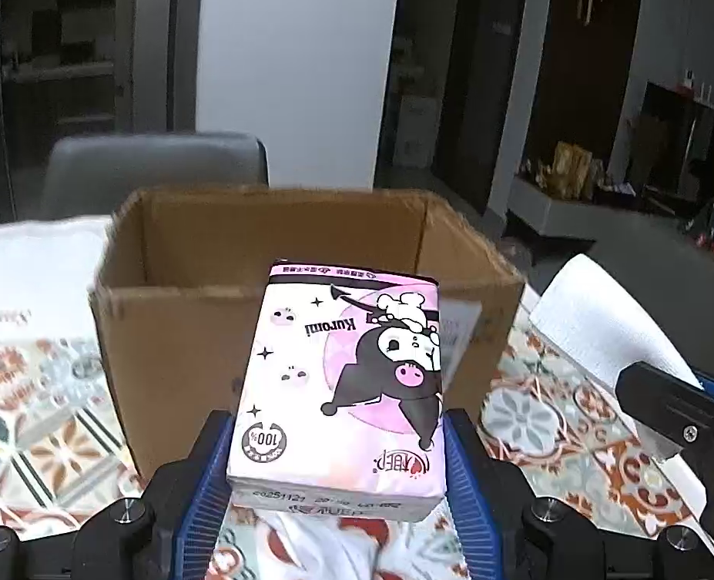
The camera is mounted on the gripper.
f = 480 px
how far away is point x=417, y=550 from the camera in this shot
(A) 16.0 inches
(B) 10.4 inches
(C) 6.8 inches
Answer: (B)
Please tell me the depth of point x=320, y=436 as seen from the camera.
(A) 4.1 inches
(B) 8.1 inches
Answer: (A)
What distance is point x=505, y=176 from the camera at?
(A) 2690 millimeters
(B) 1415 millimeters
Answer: (A)
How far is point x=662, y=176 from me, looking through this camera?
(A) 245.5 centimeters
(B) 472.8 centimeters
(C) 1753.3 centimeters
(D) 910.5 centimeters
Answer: (A)
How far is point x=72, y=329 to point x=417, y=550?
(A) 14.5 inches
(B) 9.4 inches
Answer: (A)
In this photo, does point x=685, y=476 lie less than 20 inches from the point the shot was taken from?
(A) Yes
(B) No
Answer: (A)
